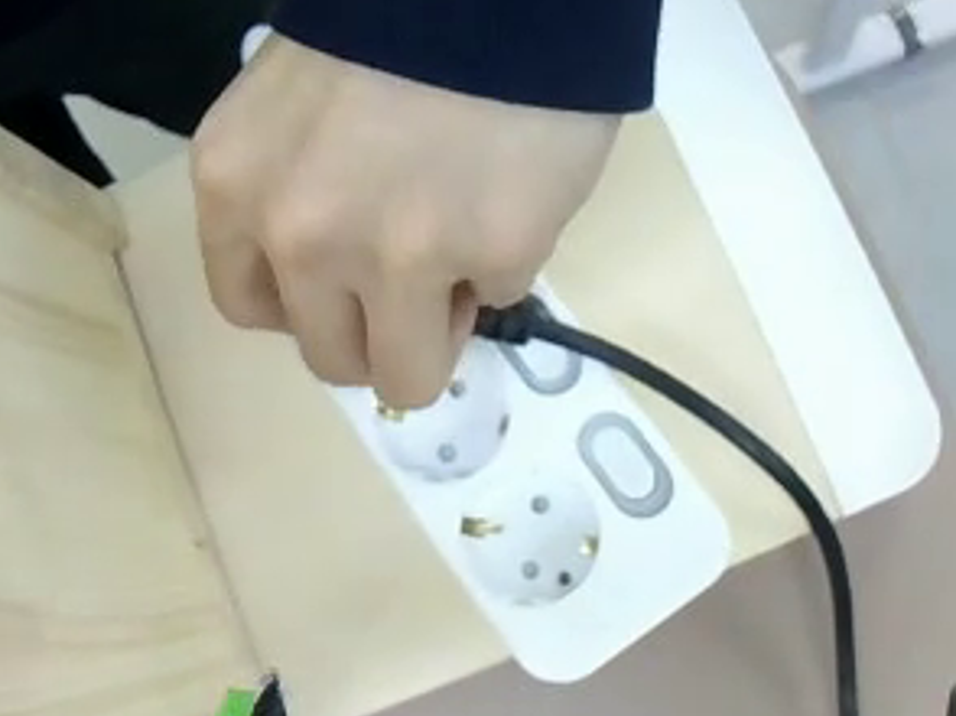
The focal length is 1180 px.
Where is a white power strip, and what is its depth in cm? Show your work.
Location: (547, 489)
Endpoints: (440, 549), (637, 405)
Apparent size = √((637 − 440)² + (549 − 405)²) = 244 px
Physical size ≈ 6.7 cm
Distance from the camera = focal length × physical size ÷ apparent size = 1180 × 6.7 ÷ 244 = 32.4 cm
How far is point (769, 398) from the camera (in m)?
0.358
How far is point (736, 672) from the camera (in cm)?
40.2
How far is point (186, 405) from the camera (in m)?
0.372
